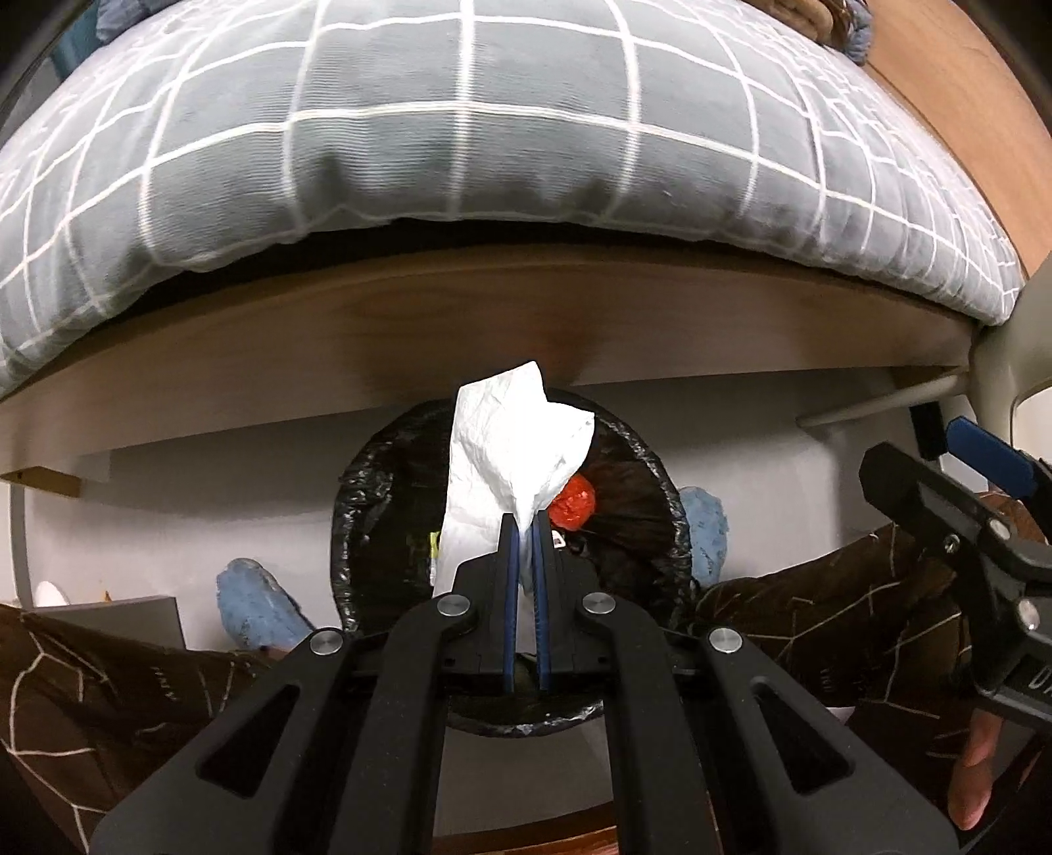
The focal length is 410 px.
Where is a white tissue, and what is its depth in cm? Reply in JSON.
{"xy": [517, 446], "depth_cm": 12.8}
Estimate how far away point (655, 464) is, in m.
0.321
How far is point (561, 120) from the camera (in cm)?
8.6
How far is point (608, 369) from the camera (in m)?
0.308
